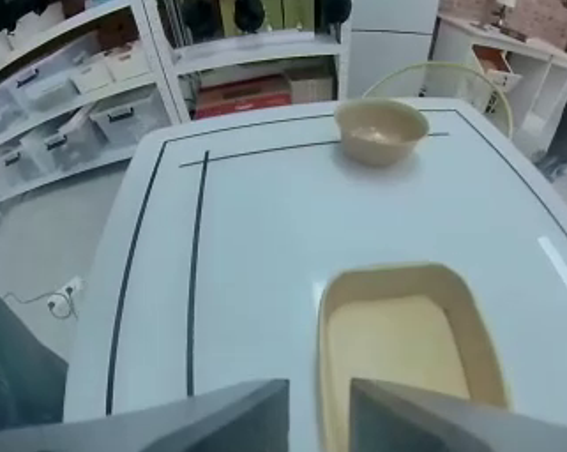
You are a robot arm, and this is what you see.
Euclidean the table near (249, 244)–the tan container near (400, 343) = 16.2cm
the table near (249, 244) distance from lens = 26.0cm
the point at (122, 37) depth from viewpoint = 148.8cm
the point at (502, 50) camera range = 128.2cm
